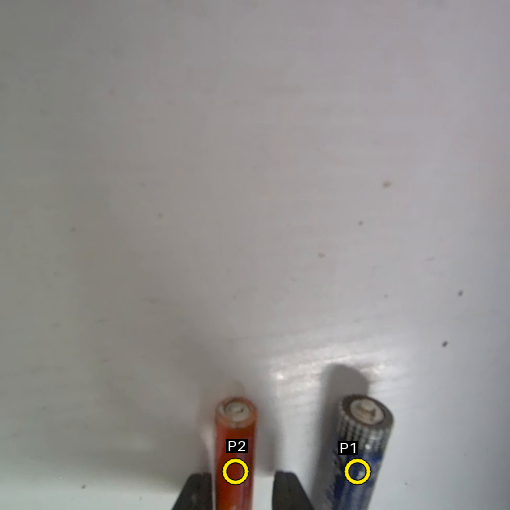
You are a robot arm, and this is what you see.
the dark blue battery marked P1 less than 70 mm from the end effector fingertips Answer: Yes
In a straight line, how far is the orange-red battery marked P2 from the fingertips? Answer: Approximately 13 mm
